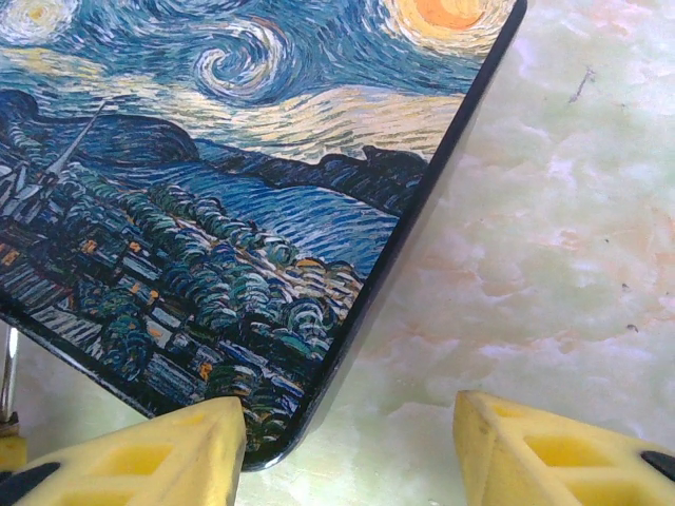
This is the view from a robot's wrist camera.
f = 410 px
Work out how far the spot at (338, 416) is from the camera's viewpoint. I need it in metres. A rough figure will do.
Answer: 0.18 m
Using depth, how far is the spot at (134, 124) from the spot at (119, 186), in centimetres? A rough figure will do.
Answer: 2 cm
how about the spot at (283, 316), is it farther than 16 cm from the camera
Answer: no
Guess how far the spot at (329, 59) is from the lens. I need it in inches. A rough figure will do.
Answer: 5 in
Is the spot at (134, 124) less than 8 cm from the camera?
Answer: no
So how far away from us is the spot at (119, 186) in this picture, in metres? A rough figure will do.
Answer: 0.12 m
